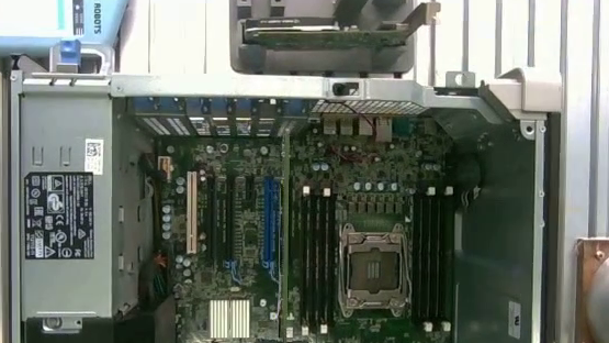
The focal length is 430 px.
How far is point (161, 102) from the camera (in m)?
0.34
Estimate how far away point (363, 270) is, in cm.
47.3
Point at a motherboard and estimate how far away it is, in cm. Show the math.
Position in the image: (308, 235)
Opposite edges: (160, 258), (450, 258)
Size in the image = 450 − 160 = 290 px
Real size ≈ 31.5 cm
Distance from the camera = focal length × real size ÷ size in the image = 430 × 31.5 ÷ 290 = 46.7 cm
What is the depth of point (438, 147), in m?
0.48
